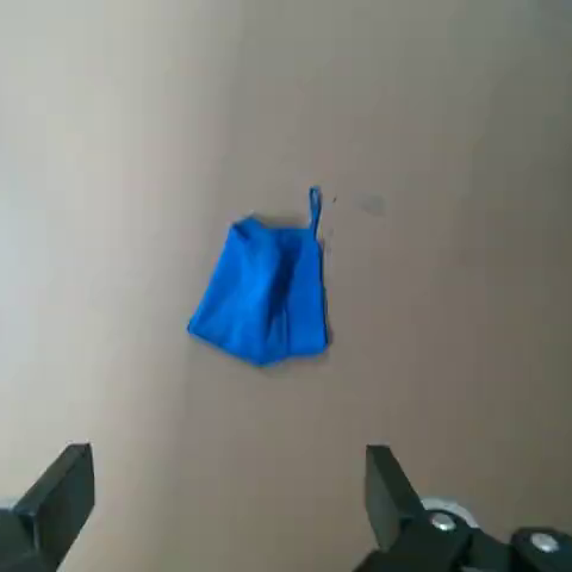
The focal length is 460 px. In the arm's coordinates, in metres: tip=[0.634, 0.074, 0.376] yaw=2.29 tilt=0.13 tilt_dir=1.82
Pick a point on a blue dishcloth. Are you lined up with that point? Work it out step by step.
Blue dishcloth: pixel (260, 312)
Going straight down, the gripper lands at: (212, 280)
Gap right in the image ≈ 0.053 m
Gap up in the image ≈ -0.038 m
Image right, in the arm's axes = (cos(yaw), sin(yaw)) = (cos(2.29), sin(2.29)) = (-0.659, 0.752)
Image up, in the arm's axes = (-sin(yaw), cos(yaw)) = (-0.752, -0.659)
Move = gap right × image right + gap up × image up = 0.053 × (-0.659, 0.752) + (-0.038) × (-0.752, -0.659) = (-0.006, 0.065) m
Target = tip + move = (0.634, 0.074) + (-0.006, 0.065) = (0.628, 0.139) m
Distance to move = √((-0.006)² + 0.065²) = 0.065 m
Lined up (within 0.02 m)? 0.065 ≥ 0.02, so no
